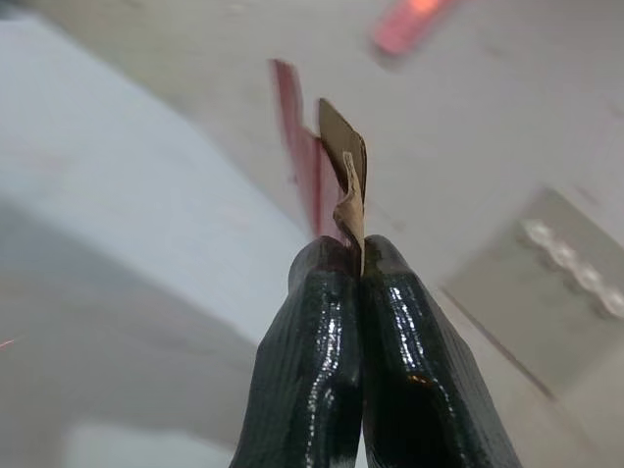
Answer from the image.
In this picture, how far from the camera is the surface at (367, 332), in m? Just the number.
0.066
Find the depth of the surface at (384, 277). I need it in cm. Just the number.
7.3
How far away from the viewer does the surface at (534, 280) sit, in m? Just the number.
0.836
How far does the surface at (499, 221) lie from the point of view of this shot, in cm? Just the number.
84.6
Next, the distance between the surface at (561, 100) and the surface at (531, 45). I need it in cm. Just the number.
13.3
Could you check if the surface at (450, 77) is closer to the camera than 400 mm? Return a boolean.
false
